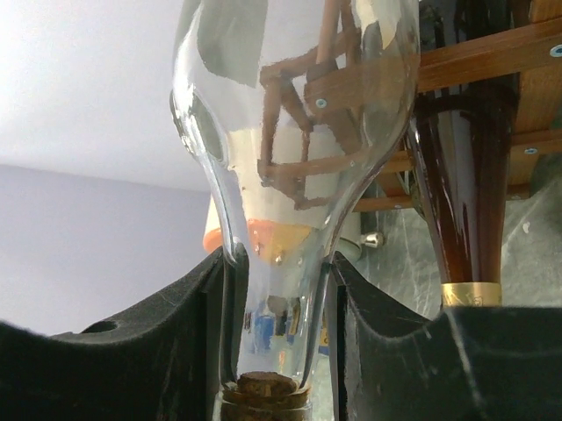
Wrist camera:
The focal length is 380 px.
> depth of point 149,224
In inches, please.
about 40 in
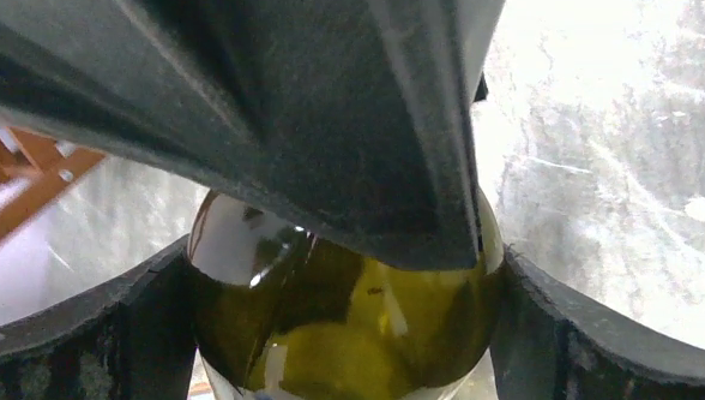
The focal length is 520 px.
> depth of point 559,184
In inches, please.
about 10 in
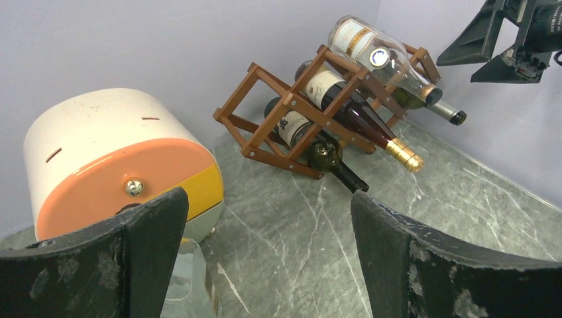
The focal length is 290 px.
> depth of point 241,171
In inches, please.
about 25 in
